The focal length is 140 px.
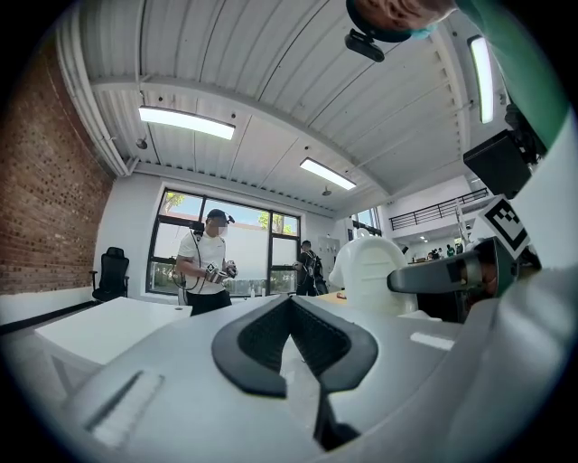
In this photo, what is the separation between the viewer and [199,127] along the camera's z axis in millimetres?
1151

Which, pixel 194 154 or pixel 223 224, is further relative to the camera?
pixel 194 154

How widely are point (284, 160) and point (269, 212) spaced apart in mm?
1583

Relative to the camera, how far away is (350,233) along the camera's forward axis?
486.7cm

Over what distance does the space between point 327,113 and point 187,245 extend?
2132mm

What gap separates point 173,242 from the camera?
7.483ft

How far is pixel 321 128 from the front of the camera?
5.211 ft

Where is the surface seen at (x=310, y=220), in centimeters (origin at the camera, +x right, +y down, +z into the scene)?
(67.0, -35.3, 389.9)

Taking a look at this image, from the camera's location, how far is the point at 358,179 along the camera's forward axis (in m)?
2.637

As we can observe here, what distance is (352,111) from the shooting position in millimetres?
1269

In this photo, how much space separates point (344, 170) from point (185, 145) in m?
2.865

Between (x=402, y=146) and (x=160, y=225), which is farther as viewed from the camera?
(x=160, y=225)

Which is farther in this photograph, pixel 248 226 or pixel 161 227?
pixel 248 226

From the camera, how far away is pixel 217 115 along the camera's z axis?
1.318m

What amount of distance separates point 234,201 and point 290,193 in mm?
1392

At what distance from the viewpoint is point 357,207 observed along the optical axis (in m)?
3.634

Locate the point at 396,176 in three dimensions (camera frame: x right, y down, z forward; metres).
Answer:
(2.370, -1.202, 2.357)

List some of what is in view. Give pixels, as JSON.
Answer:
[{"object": "soap dish", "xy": [370, 270]}]
